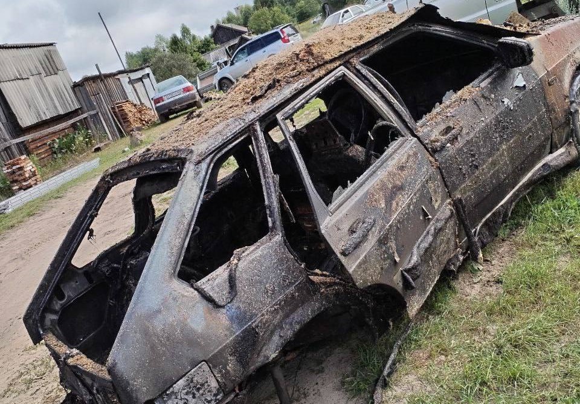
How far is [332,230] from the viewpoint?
2.28m

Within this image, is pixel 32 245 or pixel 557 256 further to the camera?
pixel 32 245

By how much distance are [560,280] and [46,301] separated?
3069 mm

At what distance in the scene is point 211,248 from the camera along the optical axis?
141 inches

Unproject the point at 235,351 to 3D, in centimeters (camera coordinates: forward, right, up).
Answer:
(203, -24, -66)

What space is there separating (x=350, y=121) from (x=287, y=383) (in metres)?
2.31

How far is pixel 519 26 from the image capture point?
3.73m

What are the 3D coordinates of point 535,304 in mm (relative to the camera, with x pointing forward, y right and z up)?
(2668, 1426, -595)

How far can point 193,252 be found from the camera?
341 centimetres

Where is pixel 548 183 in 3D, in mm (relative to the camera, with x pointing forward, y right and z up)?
(3668, 2061, 147)

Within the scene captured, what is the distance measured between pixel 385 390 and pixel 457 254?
96 centimetres

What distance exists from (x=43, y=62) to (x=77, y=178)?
8.40 metres

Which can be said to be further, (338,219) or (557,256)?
(557,256)

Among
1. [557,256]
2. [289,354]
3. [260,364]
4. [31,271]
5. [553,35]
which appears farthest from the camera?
[31,271]

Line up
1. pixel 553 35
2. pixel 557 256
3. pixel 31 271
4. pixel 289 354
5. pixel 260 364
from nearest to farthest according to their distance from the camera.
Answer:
pixel 260 364
pixel 289 354
pixel 557 256
pixel 553 35
pixel 31 271

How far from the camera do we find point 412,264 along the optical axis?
2.53m

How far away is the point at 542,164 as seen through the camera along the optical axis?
10.9ft

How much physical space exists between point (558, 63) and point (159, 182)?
306 cm

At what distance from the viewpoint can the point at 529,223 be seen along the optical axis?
3.35 meters

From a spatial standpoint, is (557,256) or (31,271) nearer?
(557,256)

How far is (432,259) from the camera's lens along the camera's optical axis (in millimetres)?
2672

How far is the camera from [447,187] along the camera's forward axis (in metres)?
2.82

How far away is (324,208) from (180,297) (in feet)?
2.69
